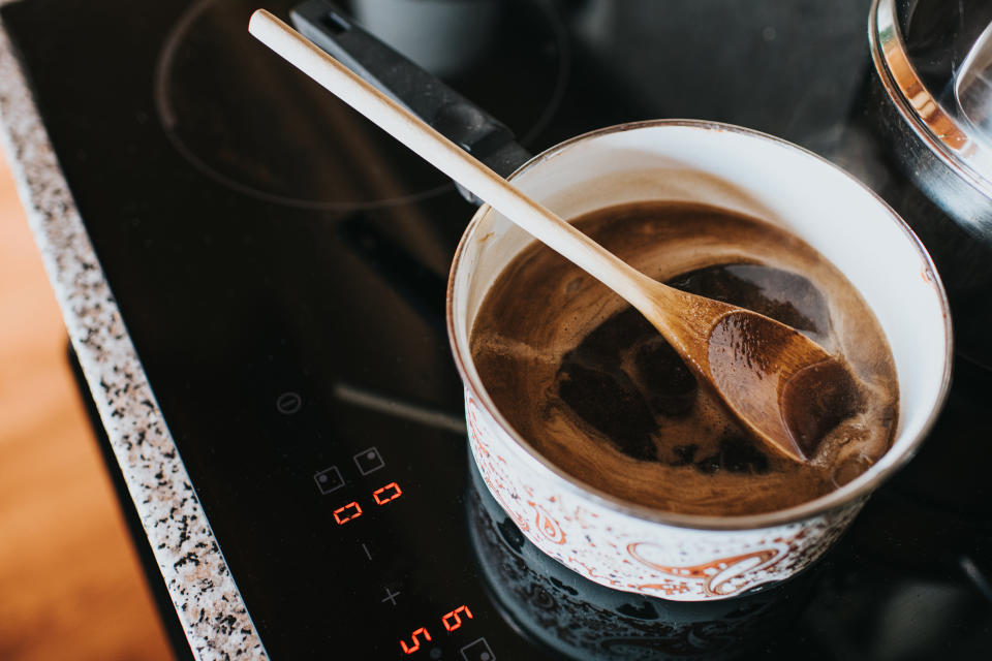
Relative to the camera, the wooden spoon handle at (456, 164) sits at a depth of 0.437 metres.
